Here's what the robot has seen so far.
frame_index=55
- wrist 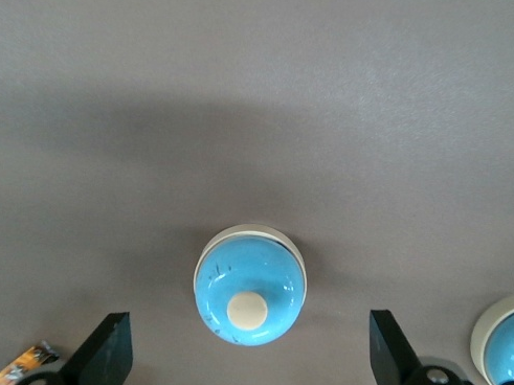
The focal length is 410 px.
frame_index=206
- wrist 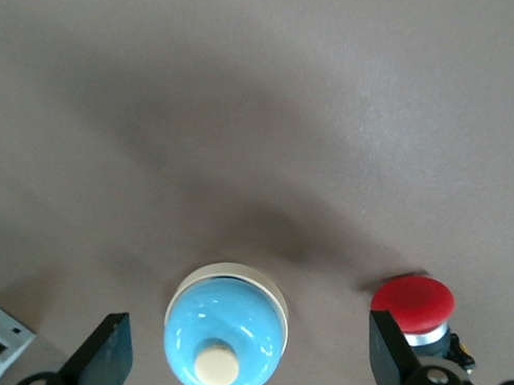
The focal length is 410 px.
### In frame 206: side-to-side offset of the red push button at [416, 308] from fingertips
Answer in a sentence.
Relative to the jaws, the side-to-side position of the red push button at [416, 308] is 7.3 centimeters to the right.

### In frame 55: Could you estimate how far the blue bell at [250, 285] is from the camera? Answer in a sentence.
The blue bell at [250, 285] appears at a camera distance of 20.3 centimeters.

